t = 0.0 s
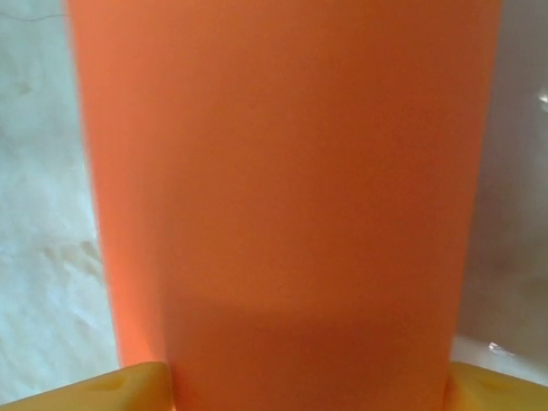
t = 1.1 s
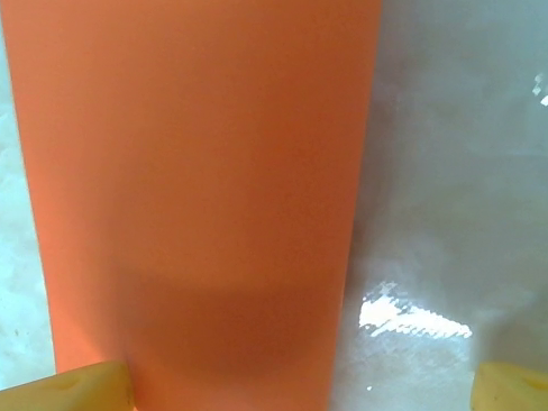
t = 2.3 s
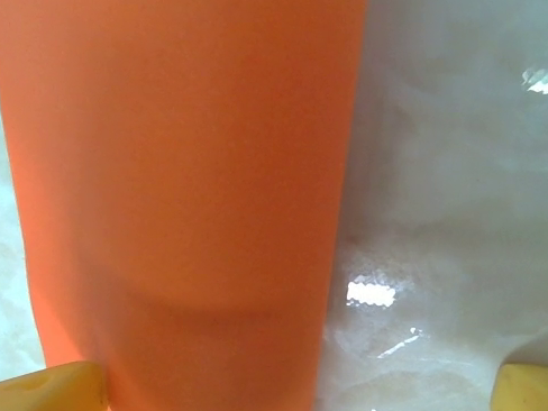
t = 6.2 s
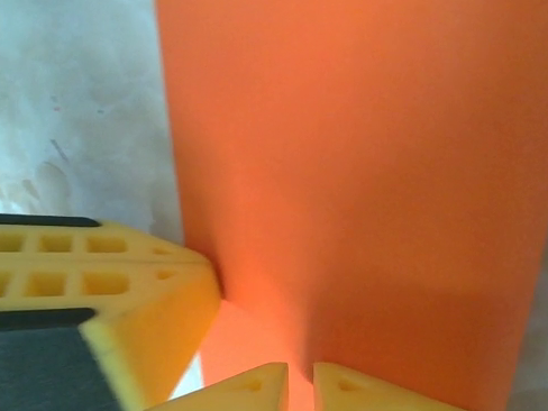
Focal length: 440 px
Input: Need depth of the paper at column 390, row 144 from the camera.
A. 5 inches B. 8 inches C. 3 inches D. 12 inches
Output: C. 3 inches
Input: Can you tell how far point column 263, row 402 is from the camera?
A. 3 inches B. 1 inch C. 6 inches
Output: A. 3 inches
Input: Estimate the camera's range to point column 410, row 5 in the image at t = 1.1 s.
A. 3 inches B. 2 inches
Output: A. 3 inches
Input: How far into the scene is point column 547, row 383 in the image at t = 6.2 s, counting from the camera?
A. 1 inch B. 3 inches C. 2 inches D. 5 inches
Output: B. 3 inches
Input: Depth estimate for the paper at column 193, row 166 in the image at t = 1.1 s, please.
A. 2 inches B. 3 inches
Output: B. 3 inches
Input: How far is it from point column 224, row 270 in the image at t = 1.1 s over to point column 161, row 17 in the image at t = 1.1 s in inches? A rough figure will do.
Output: 2 inches.
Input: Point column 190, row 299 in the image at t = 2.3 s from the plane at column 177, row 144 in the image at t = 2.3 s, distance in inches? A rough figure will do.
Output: 1 inch.
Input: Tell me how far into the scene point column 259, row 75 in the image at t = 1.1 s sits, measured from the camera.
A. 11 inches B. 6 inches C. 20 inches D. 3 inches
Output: D. 3 inches
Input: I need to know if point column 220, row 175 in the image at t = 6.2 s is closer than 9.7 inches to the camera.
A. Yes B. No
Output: A. Yes
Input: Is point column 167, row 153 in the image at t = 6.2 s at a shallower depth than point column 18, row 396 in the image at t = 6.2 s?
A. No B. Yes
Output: A. No
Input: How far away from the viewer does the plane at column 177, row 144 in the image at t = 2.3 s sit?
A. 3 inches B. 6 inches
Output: A. 3 inches
